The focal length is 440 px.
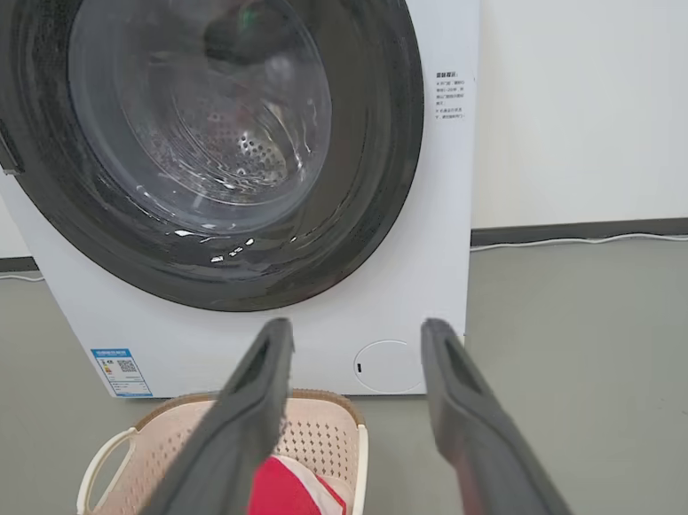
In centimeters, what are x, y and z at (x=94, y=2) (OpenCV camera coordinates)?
(-26.9, -27.5, 48.8)

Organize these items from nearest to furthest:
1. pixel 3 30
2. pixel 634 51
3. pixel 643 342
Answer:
pixel 3 30, pixel 643 342, pixel 634 51

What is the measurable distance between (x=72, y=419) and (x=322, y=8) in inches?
31.14

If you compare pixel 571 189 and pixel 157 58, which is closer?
pixel 157 58

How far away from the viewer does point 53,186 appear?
0.549 metres

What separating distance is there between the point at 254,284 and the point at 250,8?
1.036ft

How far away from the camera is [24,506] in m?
0.617

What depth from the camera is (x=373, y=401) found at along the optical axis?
0.723 metres

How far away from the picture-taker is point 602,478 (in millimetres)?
547

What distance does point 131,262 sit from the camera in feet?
1.923

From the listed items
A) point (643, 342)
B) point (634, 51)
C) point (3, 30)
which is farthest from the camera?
point (634, 51)

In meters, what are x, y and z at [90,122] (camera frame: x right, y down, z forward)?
(-0.311, -0.164, 0.547)

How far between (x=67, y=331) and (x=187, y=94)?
0.792 meters

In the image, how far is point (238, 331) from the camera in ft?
2.192

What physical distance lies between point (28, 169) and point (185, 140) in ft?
0.620

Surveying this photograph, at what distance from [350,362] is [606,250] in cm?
80.3

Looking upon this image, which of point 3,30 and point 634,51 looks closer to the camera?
point 3,30

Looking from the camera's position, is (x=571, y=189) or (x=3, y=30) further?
(x=571, y=189)

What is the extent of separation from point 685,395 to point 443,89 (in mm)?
611

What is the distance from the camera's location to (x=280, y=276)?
572 mm

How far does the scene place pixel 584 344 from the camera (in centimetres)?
79.3

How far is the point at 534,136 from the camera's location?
42.43 inches

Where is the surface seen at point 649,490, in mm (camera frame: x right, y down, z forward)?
(393, 300, 524)
